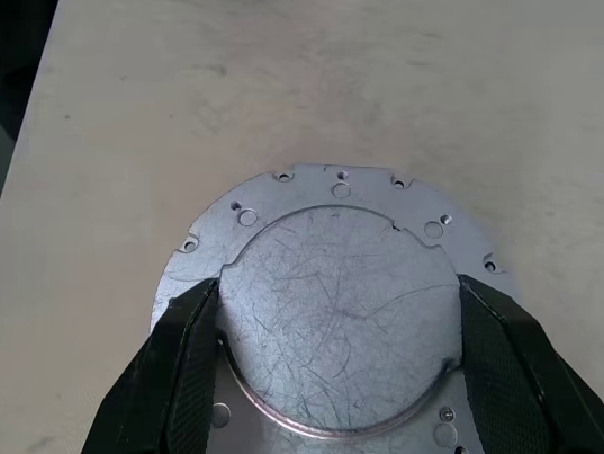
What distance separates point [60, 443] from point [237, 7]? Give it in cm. Roughly 21.0 centimeters.
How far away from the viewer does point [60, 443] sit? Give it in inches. It's roughly 5.1 inches from the lens.
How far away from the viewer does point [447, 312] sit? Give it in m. The camera is 0.099 meters from point [447, 312].
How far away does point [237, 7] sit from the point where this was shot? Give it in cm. It's 23.2 centimeters away.
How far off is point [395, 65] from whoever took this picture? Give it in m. Roughly 0.208 meters.
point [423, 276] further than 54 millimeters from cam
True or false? true
